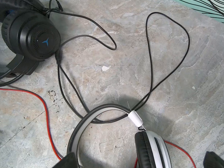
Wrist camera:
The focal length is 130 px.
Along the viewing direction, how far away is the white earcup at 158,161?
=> About 199 mm
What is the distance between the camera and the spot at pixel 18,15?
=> About 309 mm
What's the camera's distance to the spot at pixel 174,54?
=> About 355 mm
